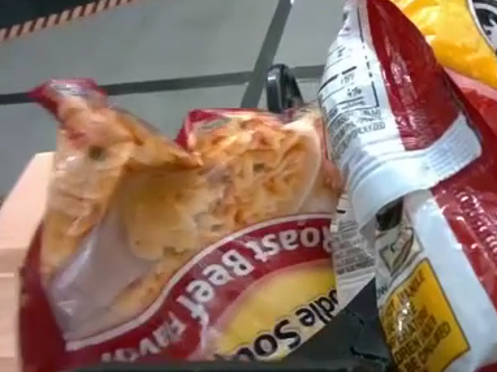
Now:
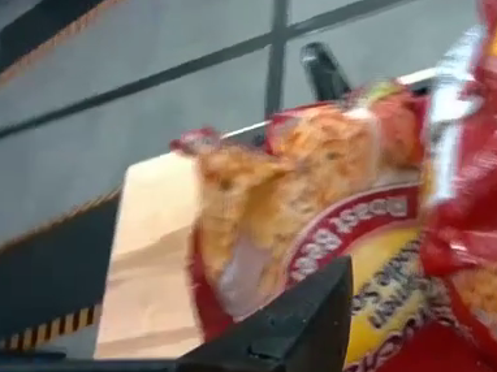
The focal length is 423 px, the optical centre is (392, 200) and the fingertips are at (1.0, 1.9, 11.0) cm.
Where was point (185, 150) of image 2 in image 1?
[49, 101]
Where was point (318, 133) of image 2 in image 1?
[246, 138]
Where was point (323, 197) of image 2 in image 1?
[241, 214]
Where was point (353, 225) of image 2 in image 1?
[273, 254]
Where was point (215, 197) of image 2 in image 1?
[76, 165]
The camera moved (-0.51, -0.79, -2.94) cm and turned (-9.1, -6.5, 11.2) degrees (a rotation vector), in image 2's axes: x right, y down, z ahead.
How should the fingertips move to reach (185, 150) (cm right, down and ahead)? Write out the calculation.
Match in image 1: (49, 101)
Lens distortion: small
Corrected for the turn = (49, 101) rotated by (9.1, 6.5, -11.2) degrees = (94, 101)
Disparity in x = 94 - 185 = -91 px
Pixels from centre = 94 - 392 = -298 px
Depth = (focal length * move right - pixels from centre * move ahead) / disparity = (423 * (-0.51) - (-298) * (-2.94)) / (-91) = (-215.73 - 876.12) / (-91) = -1091.85 / (-91) = 12.0 cm
Right of the camera = (x - centre x) * depth / focal length = (185 - 392) * 12.0 / 423 = -5.9 cm
Down from the camera = (y - centre y) * depth / focal length = (150 - 200) * 12.0 / 423 = -1.4 cm
From the fingertips = (right, down, depth) - fingertips = (-5.9, -1.4, 12.0) - (1.0, 1.9, 11.0) = (-6.9, -3.3, 1.0) cm
Would closing now pinch that exact spot? no
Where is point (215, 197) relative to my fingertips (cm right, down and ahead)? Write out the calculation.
Match in image 1: (76, 165)
Lens distortion: small
Corrected for the turn = (76, 165) rotated by (9.1, 6.5, -11.2) degrees = (134, 156)
Disparity in x = 134 - 215 = -81 px
Pixels from centre = 134 - 392 = -258 px
Depth = (focal length * move right - pixels from centre * move ahead) / disparity = (423 * (-0.51) - (-258) * (-2.94)) / (-81) = (-215.73 - 758.52) / (-81) = -974.25 / (-81) = 12.0 cm
Right of the camera = (x - centre x) * depth / focal length = (215 - 392) * 12.0 / 423 = -5.0 cm
Down from the camera = (y - centre y) * depth / focal length = (197 - 200) * 12.0 / 423 = -0.1 cm
From the fingertips = (right, down, depth) - fingertips = (-5.0, -0.1, 12.0) - (1.0, 1.9, 11.0) = (-6.0, -2.0, 1.0) cm
Would closing now pinch that exact spot? no
